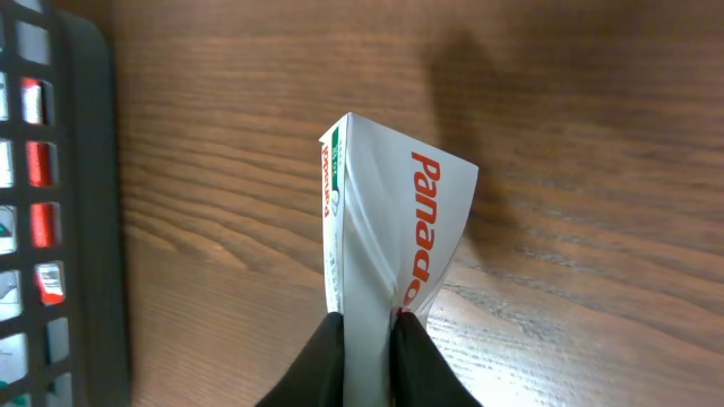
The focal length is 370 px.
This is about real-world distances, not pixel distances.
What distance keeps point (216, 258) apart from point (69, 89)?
0.468ft

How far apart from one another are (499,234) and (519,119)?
53mm

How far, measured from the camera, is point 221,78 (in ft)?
0.750

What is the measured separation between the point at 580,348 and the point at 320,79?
7.22 inches

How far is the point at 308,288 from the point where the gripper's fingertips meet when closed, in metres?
0.125

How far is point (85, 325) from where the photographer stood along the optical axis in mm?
244

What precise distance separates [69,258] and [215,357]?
0.368 feet

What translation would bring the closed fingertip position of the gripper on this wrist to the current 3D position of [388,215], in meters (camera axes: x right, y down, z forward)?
(0.007, -0.031, 0.002)

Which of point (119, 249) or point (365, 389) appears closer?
point (365, 389)

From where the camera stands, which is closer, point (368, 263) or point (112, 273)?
point (368, 263)

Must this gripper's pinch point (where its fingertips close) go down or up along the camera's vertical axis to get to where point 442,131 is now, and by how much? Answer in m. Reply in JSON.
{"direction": "up", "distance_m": 0.069}

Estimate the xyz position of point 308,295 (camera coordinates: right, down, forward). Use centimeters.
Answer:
(-3.3, 5.4, 21.5)

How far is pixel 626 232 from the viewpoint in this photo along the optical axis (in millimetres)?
152

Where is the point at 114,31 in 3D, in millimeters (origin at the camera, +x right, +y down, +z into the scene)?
(-180, -125, 262)

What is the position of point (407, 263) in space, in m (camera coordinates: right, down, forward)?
(0.011, 0.016, 0.096)

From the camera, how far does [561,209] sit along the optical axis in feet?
0.528

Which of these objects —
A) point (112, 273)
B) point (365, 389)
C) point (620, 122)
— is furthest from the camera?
point (112, 273)

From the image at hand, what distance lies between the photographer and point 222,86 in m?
0.229

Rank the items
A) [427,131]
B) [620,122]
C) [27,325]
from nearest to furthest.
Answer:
[620,122], [427,131], [27,325]

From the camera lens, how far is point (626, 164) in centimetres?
15.0

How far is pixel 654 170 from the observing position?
0.147m

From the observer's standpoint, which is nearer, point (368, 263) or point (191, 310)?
point (368, 263)

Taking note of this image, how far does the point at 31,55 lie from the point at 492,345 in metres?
0.307

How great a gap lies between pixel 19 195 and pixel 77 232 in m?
0.042

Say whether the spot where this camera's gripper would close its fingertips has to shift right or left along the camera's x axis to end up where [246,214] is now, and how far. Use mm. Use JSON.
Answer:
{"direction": "left", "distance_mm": 73}

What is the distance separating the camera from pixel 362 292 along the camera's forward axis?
8.8cm

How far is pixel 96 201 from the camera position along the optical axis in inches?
9.86
